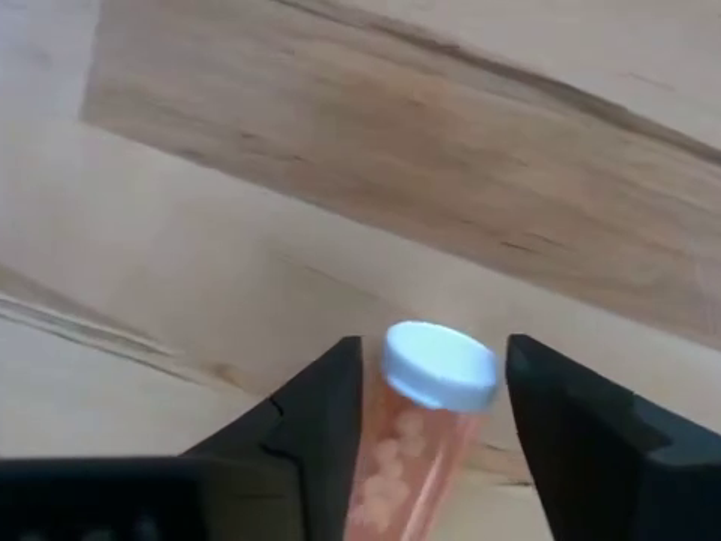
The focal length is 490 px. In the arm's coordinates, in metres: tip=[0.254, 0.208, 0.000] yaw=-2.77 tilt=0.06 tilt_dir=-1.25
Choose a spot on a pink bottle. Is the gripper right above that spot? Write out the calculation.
Pink bottle: at (410, 436)
Spot straight below the gripper: (444, 352)
Gap right in the picture ≈ -0.008 m
Gap up in the picture ≈ -0.020 m
Picture right, in the arm's axes = (cos(yaw), sin(yaw)) = (cos(-2.77), sin(-2.77)) = (-0.932, -0.363)
Picture up, in the arm's axes = (-sin(yaw), cos(yaw)) = (0.363, -0.932)
Move = gap right · picture right + gap up · picture up = -0.008 · (-0.932, -0.363) + (-0.020) · (0.363, -0.932) = (0.000, 0.022) m
Goal = tip + move = (0.254, 0.208) + (0.000, 0.022) = (0.254, 0.230) m
Length of the move = √(0.000² + 0.022²) = 0.022 m
Lined up (within 0.02 m)? 0.022 ≥ 0.02, so no
